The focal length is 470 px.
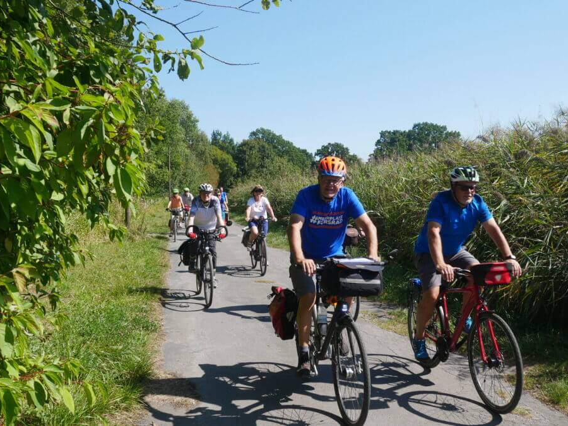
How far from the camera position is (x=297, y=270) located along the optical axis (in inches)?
169

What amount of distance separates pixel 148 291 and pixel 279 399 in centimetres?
456

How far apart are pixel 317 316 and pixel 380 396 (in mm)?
935

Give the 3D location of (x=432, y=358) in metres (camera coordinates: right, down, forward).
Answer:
(1.59, 1.56, 5.01)

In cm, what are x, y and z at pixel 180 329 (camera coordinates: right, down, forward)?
(-140, 157, 639)

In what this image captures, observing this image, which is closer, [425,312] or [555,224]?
[425,312]

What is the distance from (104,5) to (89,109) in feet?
5.20

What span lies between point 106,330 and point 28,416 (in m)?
2.12

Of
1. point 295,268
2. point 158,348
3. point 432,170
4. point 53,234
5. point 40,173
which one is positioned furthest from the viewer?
point 432,170

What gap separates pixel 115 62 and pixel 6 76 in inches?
40.4

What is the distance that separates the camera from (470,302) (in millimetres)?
4335

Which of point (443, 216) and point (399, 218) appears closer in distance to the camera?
point (443, 216)

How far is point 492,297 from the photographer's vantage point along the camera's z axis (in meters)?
6.29

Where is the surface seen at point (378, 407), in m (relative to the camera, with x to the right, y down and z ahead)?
(0.83, 1.70, 4.09)

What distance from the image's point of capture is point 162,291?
333 inches

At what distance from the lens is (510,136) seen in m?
8.60

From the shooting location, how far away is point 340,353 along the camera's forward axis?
389 cm

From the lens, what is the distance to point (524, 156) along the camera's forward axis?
780 centimetres

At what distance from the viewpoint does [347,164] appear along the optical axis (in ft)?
57.3

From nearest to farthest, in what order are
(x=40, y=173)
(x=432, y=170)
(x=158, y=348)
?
(x=40, y=173)
(x=158, y=348)
(x=432, y=170)

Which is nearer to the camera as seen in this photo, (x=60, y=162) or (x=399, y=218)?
(x=60, y=162)

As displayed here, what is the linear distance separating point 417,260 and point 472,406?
1468mm

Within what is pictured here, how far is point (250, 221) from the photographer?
11.4 metres
